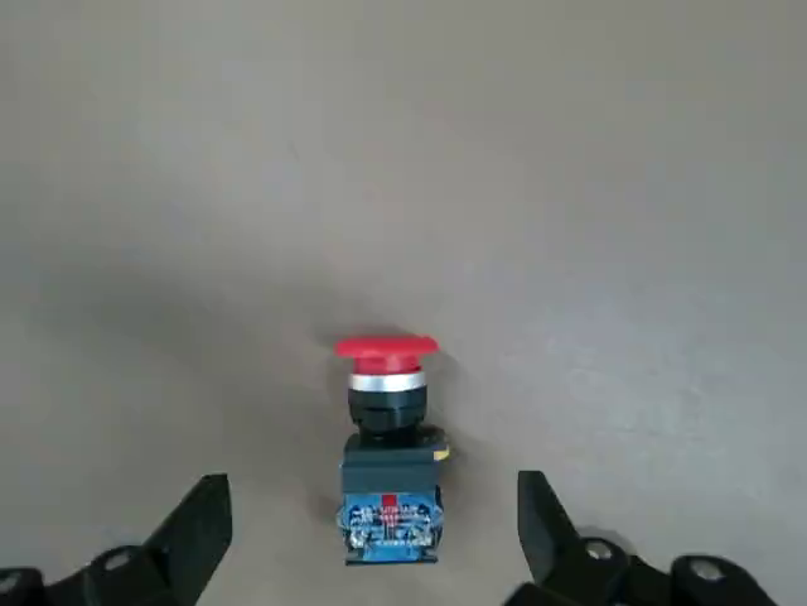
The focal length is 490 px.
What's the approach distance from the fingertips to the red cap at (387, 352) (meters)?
The red cap at (387, 352): 0.02 meters.
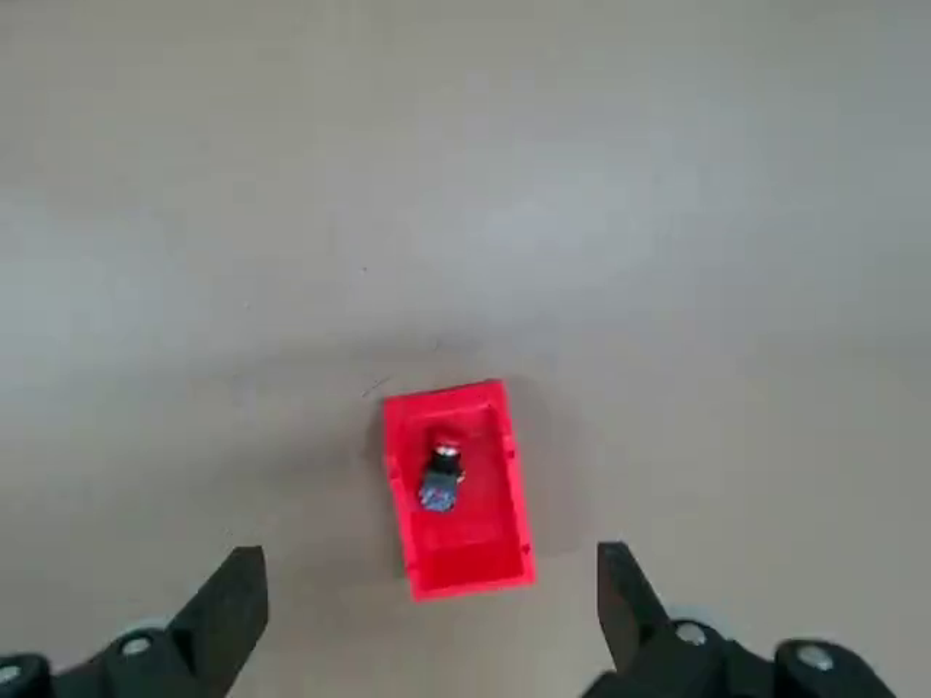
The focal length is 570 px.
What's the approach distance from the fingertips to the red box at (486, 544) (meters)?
The red box at (486, 544): 0.39 meters.
